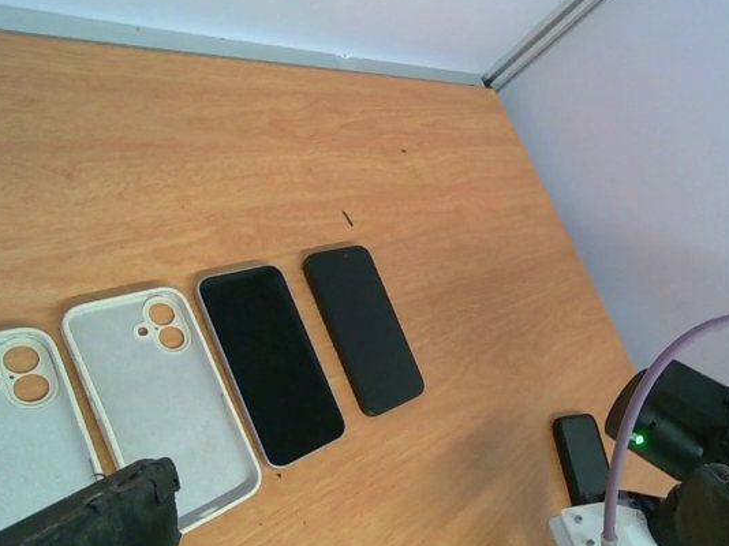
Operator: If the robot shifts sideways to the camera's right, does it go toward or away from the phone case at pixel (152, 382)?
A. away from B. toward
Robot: A. away from
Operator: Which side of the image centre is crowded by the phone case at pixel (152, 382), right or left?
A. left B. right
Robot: A. left
